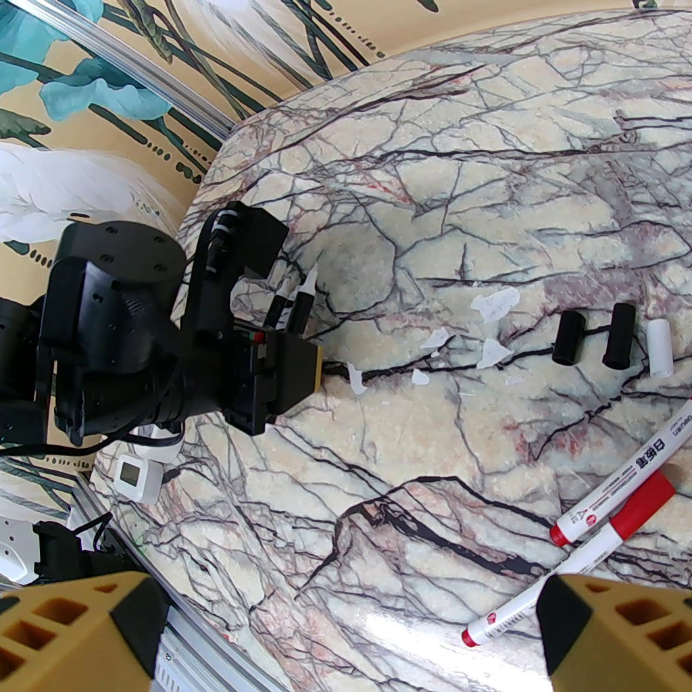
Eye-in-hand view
Query: Robot self-check: advance 10cm in gripper direction; still short of the black cap @ (572, 323)?
Options: No | Yes
Result: Yes
Query: how much further forward from the fingertips to the white cap @ (659, 328)
Options: 13.5cm | 7.5cm | 24.2cm
Result: 13.5cm
Query: I want to know the distance between the gripper fingertips and the red pen cap @ (656, 488).
Options: 26.5cm | 12.1cm | 17.9cm | 39.2cm
Result: 17.9cm
Query: Camera view: the white cap @ (659, 328) left or right of the gripper?
Options: right | left
Result: right
